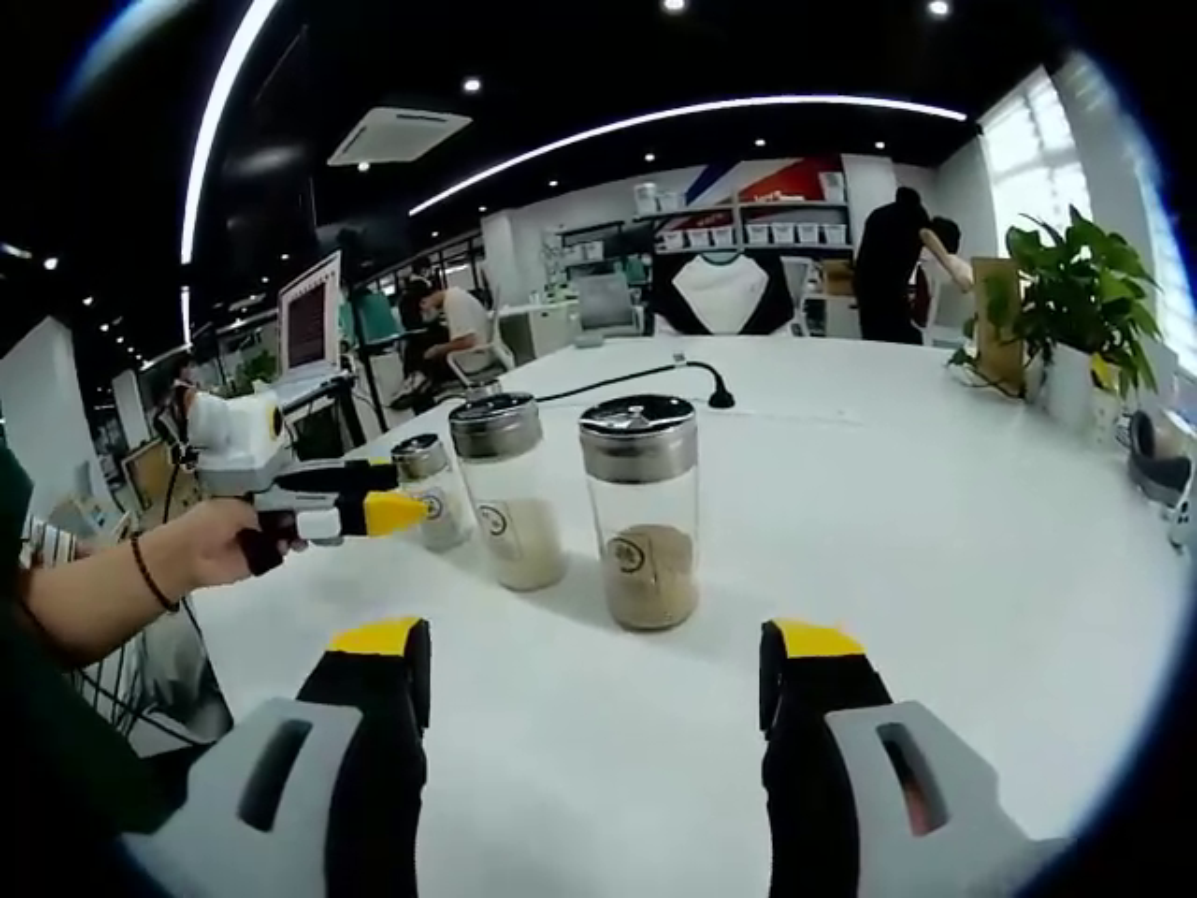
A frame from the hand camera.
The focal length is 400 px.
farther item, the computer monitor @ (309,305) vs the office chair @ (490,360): The office chair
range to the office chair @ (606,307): 332.3 cm
